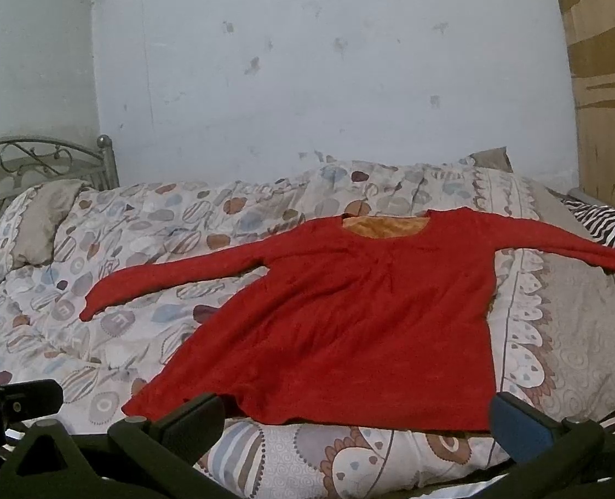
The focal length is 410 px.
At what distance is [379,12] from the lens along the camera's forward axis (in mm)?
1543

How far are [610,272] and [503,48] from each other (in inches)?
52.21

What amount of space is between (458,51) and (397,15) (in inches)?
11.89

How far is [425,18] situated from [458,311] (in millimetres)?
1573

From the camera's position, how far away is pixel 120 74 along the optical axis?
195.2 cm

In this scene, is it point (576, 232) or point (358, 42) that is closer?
point (576, 232)

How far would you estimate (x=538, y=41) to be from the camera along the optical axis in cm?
137.2

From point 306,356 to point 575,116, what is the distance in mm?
1667

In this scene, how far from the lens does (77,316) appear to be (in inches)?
30.57

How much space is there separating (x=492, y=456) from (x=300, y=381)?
0.168 metres

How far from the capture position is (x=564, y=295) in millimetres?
402

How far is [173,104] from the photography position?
75.44 inches

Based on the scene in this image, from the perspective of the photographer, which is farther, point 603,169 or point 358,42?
point 358,42

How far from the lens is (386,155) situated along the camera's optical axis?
1.705m

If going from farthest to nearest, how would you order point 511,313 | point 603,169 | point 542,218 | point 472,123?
point 472,123 → point 603,169 → point 542,218 → point 511,313

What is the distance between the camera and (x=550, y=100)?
1426 mm

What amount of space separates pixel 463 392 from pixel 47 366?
1.992ft

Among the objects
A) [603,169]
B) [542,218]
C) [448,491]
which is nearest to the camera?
[448,491]

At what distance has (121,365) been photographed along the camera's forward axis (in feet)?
1.642

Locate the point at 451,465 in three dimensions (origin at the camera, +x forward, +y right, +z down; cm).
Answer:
(25.2, 10.1, 15.5)

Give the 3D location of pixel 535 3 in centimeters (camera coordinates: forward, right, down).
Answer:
(132.2, 92.0, -110.0)

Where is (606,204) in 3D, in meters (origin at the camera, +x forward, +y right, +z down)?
(1.192, 1.068, -0.196)

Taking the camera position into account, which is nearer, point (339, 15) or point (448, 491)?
point (448, 491)
